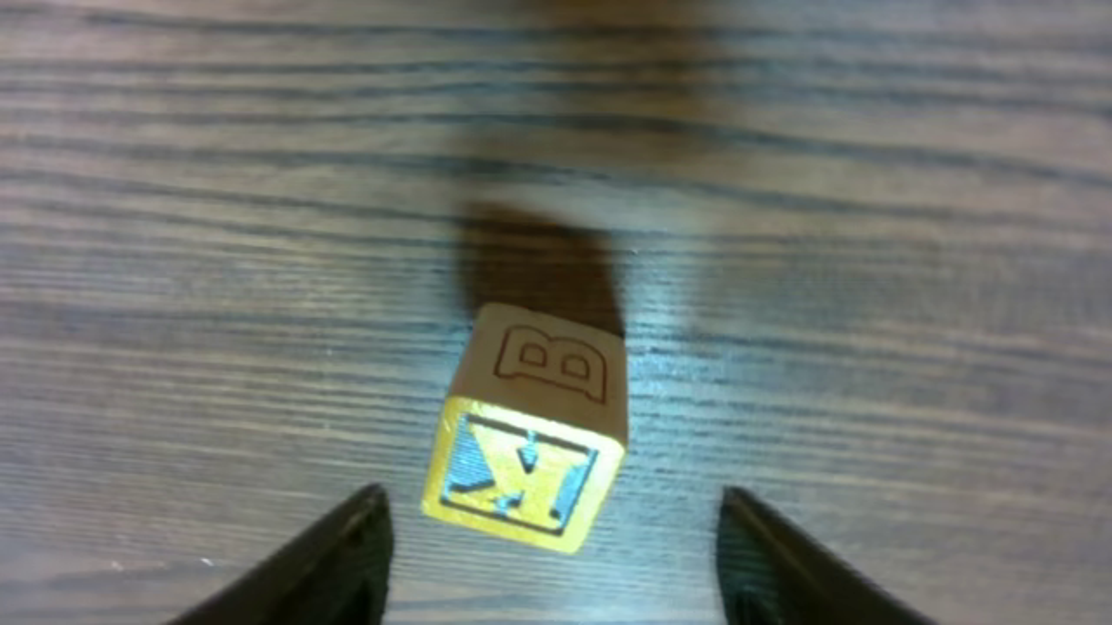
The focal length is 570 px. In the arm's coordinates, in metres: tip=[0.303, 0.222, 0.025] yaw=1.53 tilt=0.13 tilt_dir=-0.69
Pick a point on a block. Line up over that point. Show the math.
Block: at (534, 431)
Spot straight below the gripper: (550, 506)
Gap right in the picture ≈ -0.003 m
Gap up in the picture ≈ 0.016 m
Picture right, in the arm's axes = (cos(yaw), sin(yaw)) = (cos(1.53), sin(1.53)) = (0.041, 0.999)
Picture up, in the arm's axes = (-sin(yaw), cos(yaw)) = (-0.999, 0.041)
Move = gap right · picture right + gap up · picture up = -0.003 · (0.041, 0.999) + 0.016 · (-0.999, 0.041) = (-0.016, -0.002) m
Goal = tip + move = (0.303, 0.222) + (-0.016, -0.002) = (0.287, 0.220) m
Length of the move = √((-0.016)² + (-0.002)²) = 0.016 m
Lined up to begin with (within 0.02 m)? 0.016 < 0.02, so yes
